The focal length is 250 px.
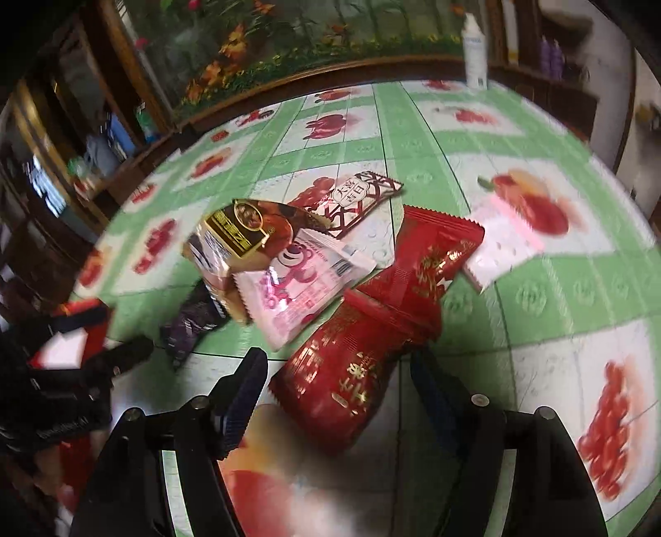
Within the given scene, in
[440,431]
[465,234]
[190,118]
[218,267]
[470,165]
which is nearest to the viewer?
[440,431]

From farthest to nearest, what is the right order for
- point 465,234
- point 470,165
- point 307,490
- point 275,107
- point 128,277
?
point 275,107 > point 128,277 > point 470,165 > point 465,234 > point 307,490

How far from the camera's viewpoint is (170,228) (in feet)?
0.858

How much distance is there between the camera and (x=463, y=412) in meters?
0.066

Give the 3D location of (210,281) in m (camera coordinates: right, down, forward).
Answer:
(-0.082, -0.002, 0.150)

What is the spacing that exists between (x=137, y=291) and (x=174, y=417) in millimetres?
220

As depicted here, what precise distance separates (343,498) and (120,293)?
30.9 centimetres

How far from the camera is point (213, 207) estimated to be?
0.832 ft

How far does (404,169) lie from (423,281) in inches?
5.41

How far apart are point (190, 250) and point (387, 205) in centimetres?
14.9

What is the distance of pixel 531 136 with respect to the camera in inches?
8.33

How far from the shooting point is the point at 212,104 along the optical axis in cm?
94.0

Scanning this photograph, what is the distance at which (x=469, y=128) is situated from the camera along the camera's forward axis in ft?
0.780

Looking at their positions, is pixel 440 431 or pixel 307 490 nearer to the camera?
pixel 440 431

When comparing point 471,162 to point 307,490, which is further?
point 471,162

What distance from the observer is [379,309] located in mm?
119

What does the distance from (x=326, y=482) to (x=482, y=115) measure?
1.398 ft

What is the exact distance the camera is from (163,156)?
3.501 feet

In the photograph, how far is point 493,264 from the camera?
0.414 feet

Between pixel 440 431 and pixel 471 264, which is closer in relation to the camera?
pixel 440 431

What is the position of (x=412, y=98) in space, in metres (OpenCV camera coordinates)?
(0.122, -0.305, 0.323)

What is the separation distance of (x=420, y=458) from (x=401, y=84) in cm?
57.1

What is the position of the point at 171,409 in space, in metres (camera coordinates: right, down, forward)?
(-0.113, 0.085, 0.131)
